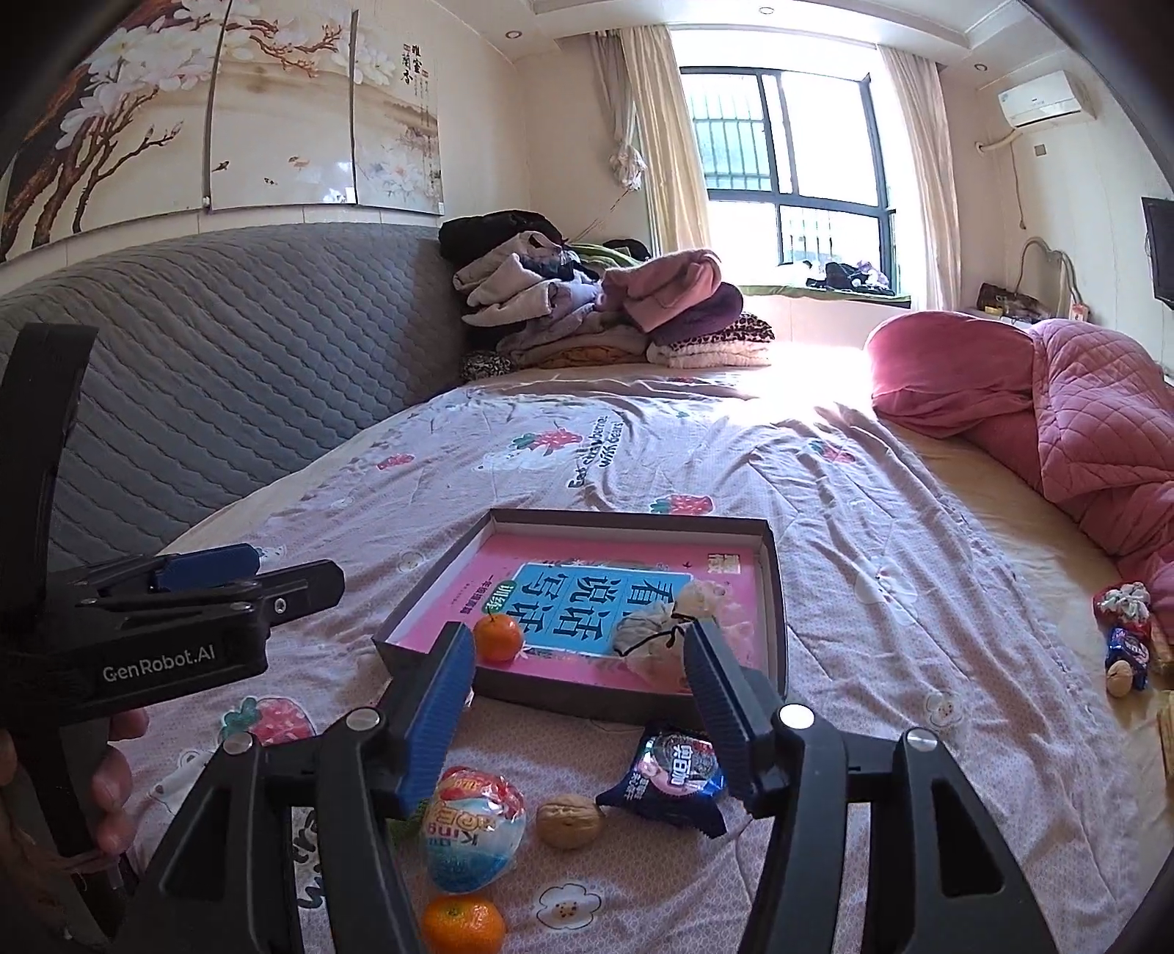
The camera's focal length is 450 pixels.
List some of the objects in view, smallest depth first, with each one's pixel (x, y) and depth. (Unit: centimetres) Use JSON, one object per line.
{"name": "round blue candy package", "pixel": [472, 827], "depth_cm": 16.7}
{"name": "walnut", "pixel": [565, 822], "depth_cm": 18.9}
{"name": "blue snack packet", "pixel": [675, 777], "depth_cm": 20.3}
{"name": "folded clothes pile", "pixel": [748, 340], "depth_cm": 120.0}
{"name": "folded clothes pile", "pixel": [539, 302], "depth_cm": 125.6}

